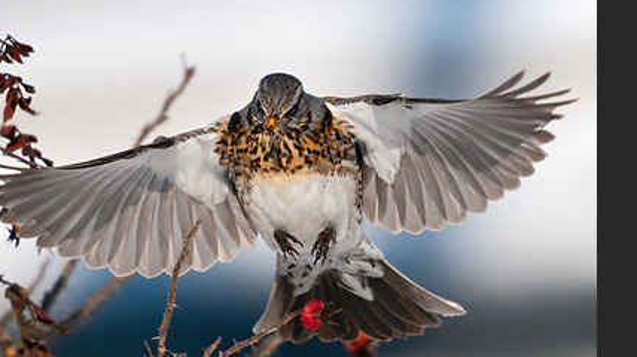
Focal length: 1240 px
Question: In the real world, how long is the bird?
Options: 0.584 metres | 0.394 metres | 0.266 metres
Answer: 0.394 metres

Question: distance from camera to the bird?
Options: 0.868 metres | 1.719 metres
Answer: 0.868 metres

